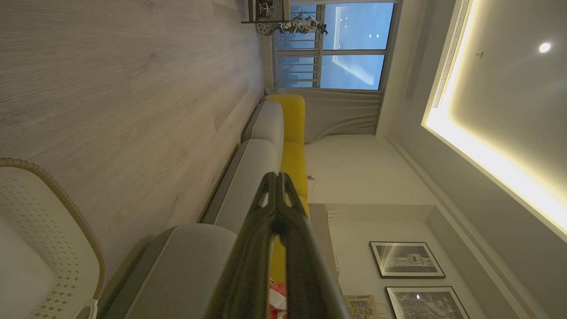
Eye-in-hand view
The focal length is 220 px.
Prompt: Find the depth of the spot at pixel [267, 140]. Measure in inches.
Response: Around 79 in.

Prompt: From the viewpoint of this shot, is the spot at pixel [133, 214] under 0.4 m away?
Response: No.

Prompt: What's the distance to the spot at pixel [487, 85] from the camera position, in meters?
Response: Around 2.28 m.

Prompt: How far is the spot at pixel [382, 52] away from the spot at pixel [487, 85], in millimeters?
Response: Around 1752 mm.

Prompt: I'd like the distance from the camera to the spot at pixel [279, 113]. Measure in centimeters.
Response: Around 258 cm.

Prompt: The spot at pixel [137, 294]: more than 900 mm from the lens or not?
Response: No.

